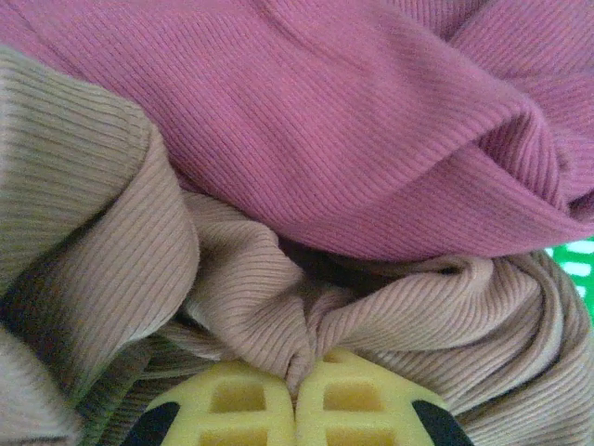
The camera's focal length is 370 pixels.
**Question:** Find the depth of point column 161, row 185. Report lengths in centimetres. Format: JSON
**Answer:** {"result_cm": 6.5}

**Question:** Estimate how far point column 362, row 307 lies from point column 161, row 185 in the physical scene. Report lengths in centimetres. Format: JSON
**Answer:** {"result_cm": 4.6}

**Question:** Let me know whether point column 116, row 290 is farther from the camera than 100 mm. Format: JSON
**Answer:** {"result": false}

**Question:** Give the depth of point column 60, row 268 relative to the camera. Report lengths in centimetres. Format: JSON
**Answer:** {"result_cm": 6.1}

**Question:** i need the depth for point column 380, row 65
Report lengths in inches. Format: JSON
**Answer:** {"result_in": 3.2}

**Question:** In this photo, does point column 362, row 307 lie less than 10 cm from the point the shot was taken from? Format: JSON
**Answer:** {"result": true}

